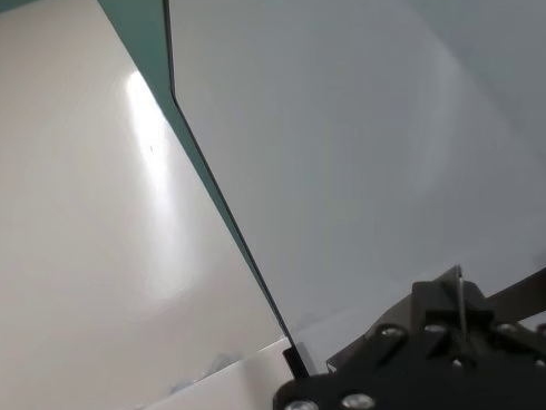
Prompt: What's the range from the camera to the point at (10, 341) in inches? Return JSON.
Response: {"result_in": 46.8}

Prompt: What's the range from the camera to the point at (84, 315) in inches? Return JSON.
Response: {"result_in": 47.9}

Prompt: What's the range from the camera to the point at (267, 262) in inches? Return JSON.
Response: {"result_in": 32.1}

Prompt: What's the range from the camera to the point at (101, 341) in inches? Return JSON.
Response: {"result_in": 46.8}

